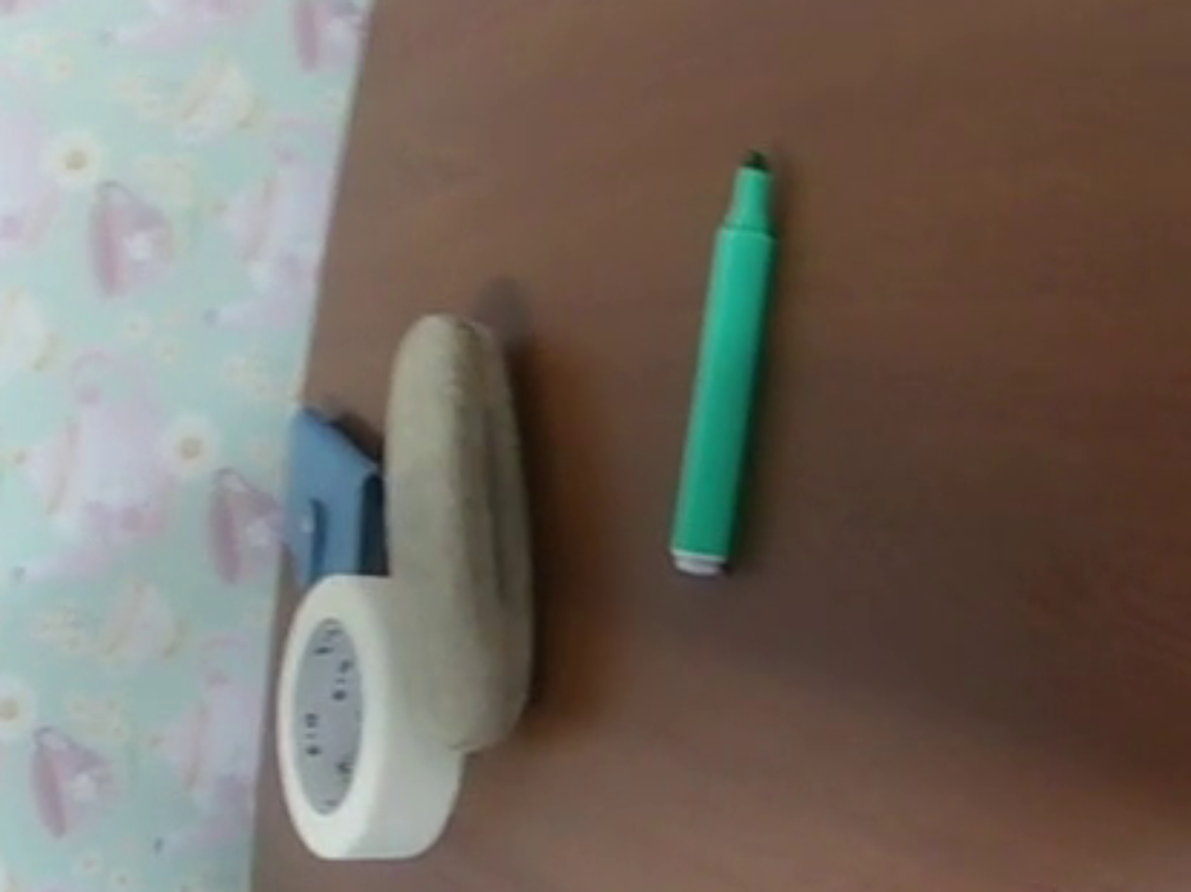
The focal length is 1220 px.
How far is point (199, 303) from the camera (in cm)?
66.3
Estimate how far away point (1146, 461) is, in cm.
23.5
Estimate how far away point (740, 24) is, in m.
0.351
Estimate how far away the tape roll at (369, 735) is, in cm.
48.5
